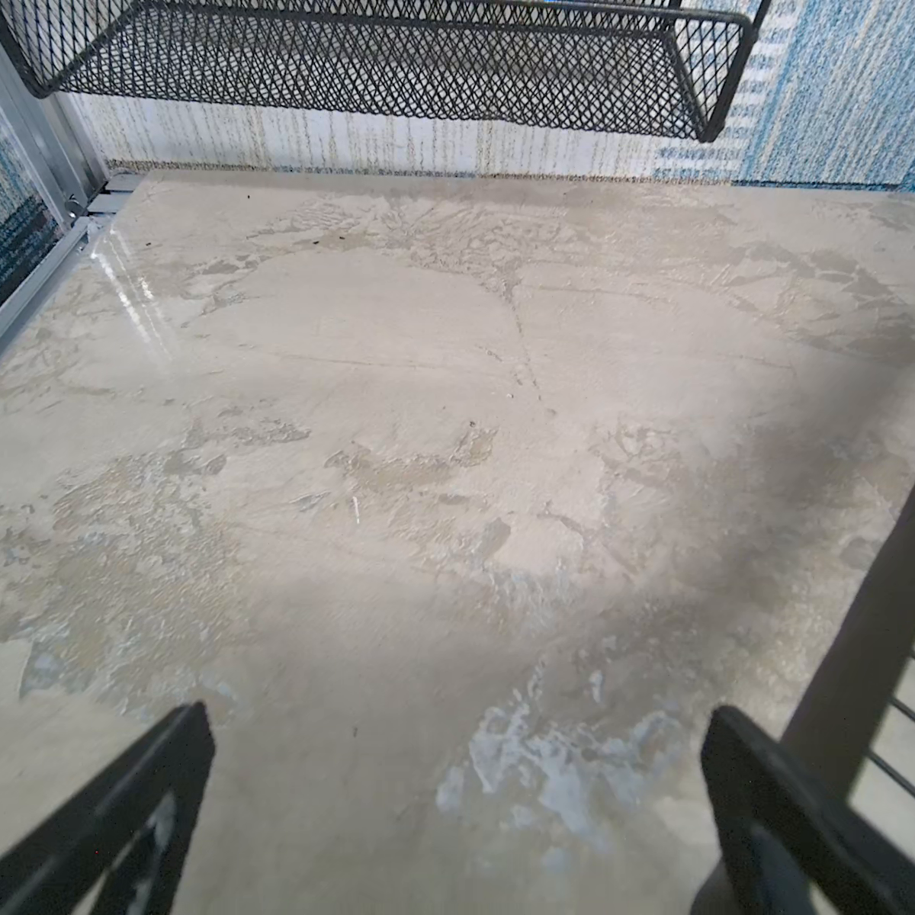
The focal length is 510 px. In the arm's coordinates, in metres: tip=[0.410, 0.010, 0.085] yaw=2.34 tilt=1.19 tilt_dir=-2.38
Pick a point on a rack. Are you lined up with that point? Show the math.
Rack: pixel (607, 62)
Going straight down, the gripper lands at: (444, 805)
Error right in the picture ≈ 0.087 m
Error up in the picture ≈ 0.306 m
Picture right, in the arm's axes = (cos(yaw), sin(yaw)) = (cos(2.34), sin(2.34)) = (-0.696, 0.718)
Picture up, in the arm's axes = (-sin(yaw), cos(yaw)) = (-0.718, -0.696)
Move = error right × picture right + error up × picture up = 0.087 × (-0.696, 0.718) + 0.306 × (-0.718, -0.696) = (-0.280, -0.151) m
Target = tip + move = (0.410, 0.010) + (-0.280, -0.151) = (0.130, -0.141) m
Length of the move = √((-0.280)² + (-0.151)²) = 0.318 m
Lined up (within 0.02 m)? 0.318 ≥ 0.02, so no
